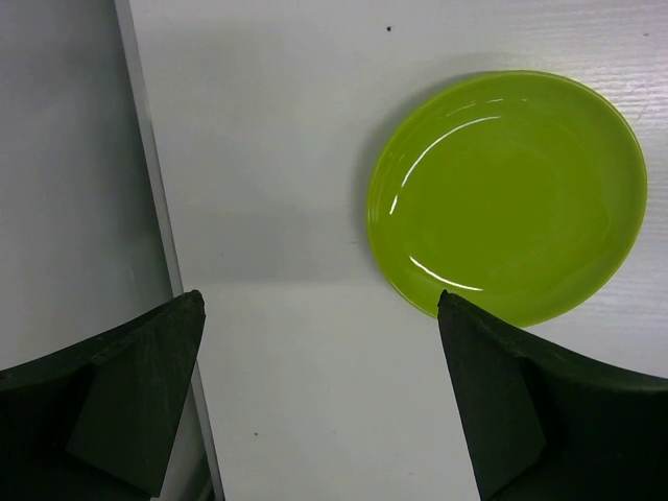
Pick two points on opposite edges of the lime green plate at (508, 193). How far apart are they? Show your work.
True size: about 15.1 cm
Edge pixels: (371, 179), (644, 214)
Apparent size = sqrt((644 - 371)^2 + (214 - 179)^2) = 275 px
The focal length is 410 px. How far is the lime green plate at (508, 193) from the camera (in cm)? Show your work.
Distance = focal length * true size / apparent size = 410 * 15.1 / 275 = 22.5 cm
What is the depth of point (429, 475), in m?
0.330
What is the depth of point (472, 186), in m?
0.238
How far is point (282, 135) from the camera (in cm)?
24.8
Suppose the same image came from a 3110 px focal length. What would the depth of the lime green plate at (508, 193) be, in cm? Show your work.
Distance = focal length * true size / apparent size = 3110 * 15.1 / 275 = 170.8 cm
